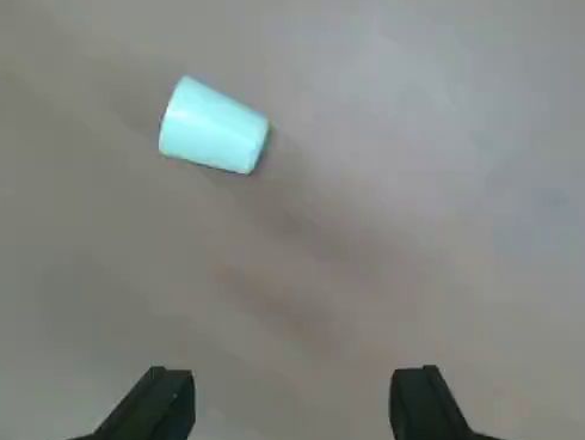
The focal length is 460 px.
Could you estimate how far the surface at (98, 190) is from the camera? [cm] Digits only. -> 50.4
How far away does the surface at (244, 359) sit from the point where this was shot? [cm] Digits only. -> 52.2
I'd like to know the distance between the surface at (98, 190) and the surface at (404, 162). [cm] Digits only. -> 32.1
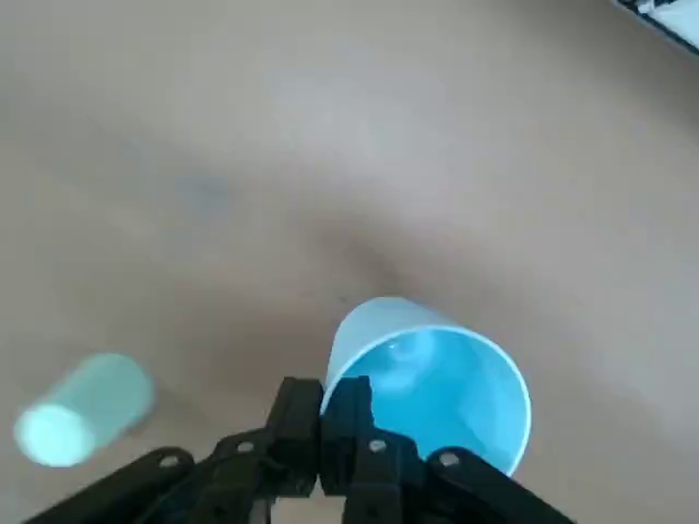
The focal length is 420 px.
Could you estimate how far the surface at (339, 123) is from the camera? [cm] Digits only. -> 35.2
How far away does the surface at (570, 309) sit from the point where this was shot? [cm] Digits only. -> 37.6
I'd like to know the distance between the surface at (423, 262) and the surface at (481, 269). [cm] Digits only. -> 5.1
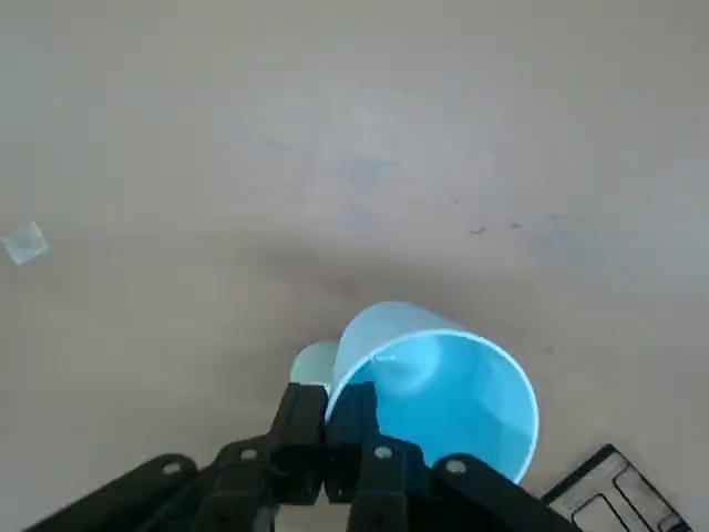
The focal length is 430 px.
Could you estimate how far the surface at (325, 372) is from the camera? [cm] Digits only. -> 39.1
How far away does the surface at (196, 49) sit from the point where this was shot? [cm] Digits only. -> 40.0
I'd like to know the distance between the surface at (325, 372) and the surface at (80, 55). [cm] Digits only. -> 37.7
